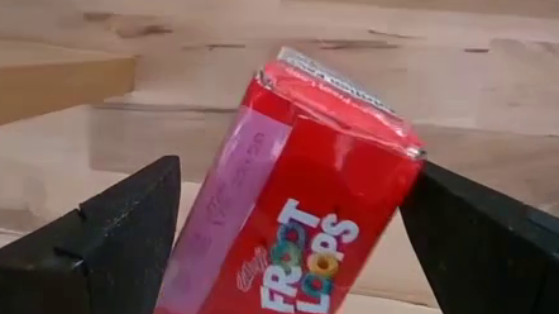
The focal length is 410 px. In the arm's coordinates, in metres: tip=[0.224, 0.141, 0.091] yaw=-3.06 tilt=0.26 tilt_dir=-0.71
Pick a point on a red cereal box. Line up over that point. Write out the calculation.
Red cereal box: at (314, 171)
Where the gripper would land: (292, 170)
Gap right in the image ≈ 0.007 m
Gap up in the image ≈ 0.008 m
Image right, in the arm's axes = (cos(yaw), sin(yaw)) = (cos(-3.06), sin(-3.06)) = (-0.997, -0.082)
Image up, in the arm's axes = (-sin(yaw), cos(yaw)) = (0.082, -0.997)
Move = gap right · image right + gap up · image up = 0.007 · (-0.997, -0.082) + 0.008 · (0.082, -0.997) = (-0.006, -0.009) m
Target = tip + move = (0.224, 0.141) + (-0.006, -0.009) = (0.218, 0.132) m
Distance to move = √((-0.006)² + (-0.009)²) = 0.011 m
Lined up before the move (within 0.02 m)? 0.011 < 0.02, so yes
